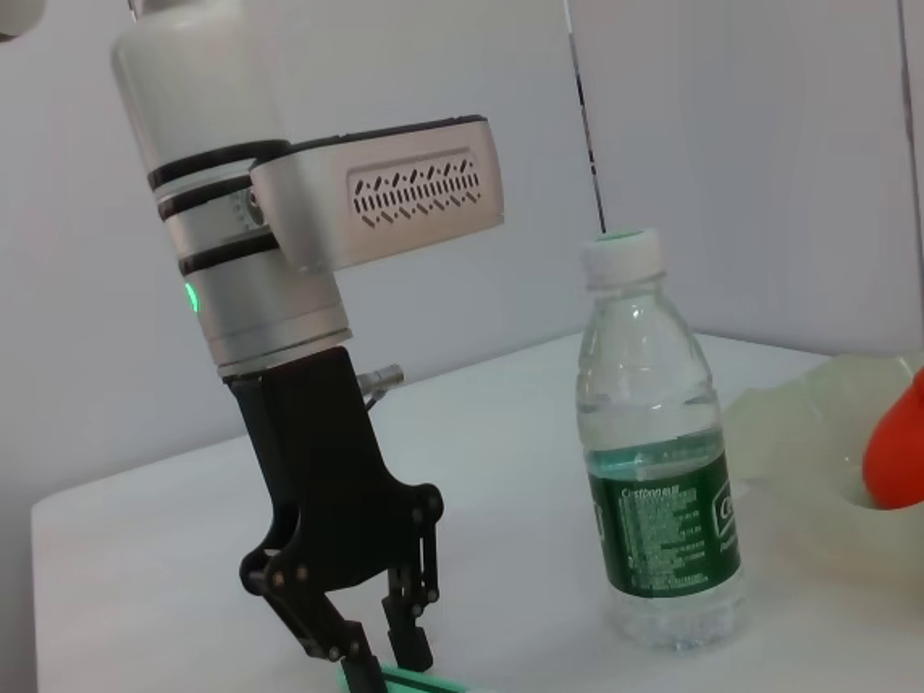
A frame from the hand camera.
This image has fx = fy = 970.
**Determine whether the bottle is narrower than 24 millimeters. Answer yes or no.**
No.

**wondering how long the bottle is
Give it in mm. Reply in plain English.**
The physical length of the bottle comes to roughly 175 millimeters.

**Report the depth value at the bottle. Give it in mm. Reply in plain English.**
The bottle appears at a camera distance of 392 millimeters.

